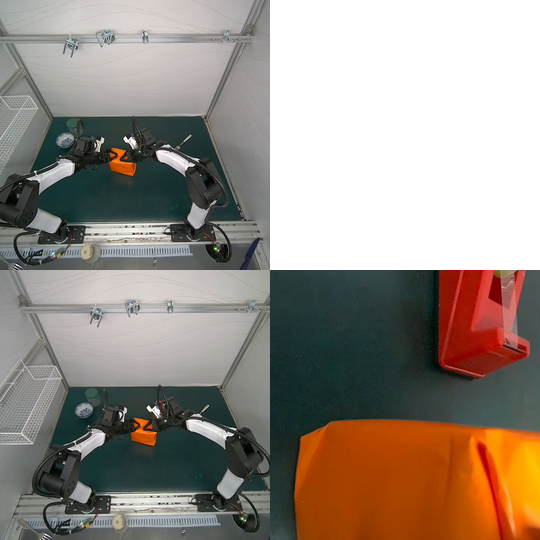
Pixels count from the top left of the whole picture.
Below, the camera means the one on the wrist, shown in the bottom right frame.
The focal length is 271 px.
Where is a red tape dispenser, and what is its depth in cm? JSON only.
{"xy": [478, 290], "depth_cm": 22.0}
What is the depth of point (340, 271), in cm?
19.7
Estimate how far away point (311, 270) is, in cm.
18.3
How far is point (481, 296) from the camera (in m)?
0.220
